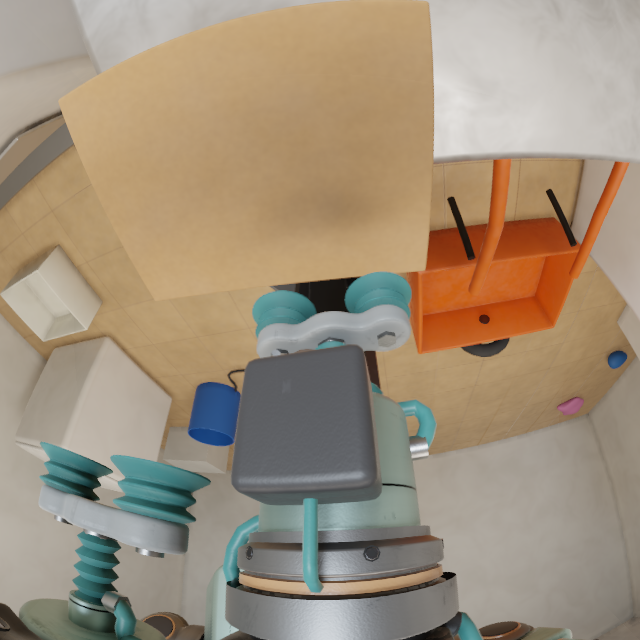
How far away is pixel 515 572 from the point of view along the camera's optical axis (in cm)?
214.9

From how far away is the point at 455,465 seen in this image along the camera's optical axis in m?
3.252

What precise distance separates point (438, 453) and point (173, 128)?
4.016 meters

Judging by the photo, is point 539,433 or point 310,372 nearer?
point 310,372

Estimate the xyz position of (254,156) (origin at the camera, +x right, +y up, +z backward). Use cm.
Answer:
(-3.7, 9.2, -15.8)

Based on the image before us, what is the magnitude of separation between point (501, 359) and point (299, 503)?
2.311m

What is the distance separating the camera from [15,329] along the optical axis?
173.0 cm

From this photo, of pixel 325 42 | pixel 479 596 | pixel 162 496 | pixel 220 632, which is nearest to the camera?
pixel 162 496

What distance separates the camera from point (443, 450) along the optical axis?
10.971 ft

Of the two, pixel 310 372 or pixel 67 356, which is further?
pixel 67 356

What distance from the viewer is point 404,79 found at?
0.124 m

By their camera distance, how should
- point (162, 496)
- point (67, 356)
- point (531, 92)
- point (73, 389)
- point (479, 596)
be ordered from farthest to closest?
point (479, 596) > point (67, 356) > point (73, 389) > point (531, 92) > point (162, 496)

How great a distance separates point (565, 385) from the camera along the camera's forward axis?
7.716 ft

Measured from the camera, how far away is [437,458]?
3378mm

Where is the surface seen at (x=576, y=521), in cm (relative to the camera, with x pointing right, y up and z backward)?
(300.0, -235.7, -223.8)

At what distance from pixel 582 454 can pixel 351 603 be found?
15.039 ft

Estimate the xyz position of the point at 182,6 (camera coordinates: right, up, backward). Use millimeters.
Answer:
(-124, 282, -160)

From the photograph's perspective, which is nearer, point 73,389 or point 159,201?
point 159,201

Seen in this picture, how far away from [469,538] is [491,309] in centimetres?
282.0

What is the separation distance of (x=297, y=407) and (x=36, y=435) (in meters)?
2.234

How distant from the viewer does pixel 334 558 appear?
56 millimetres

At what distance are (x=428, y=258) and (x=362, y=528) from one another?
1172 millimetres

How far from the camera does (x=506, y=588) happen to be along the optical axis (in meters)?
2.058
